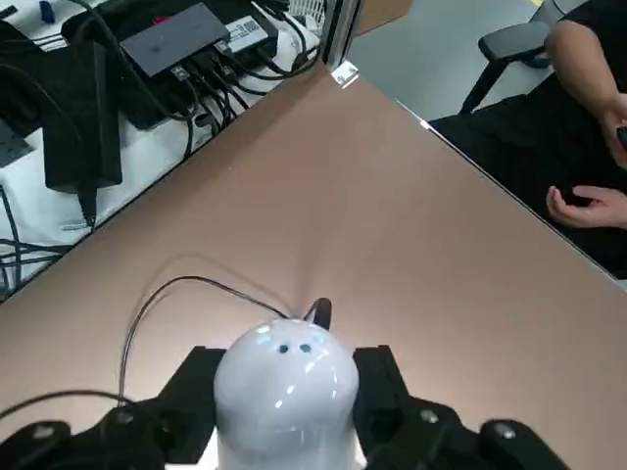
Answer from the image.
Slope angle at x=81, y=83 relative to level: 15 degrees
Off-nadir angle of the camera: 24 degrees
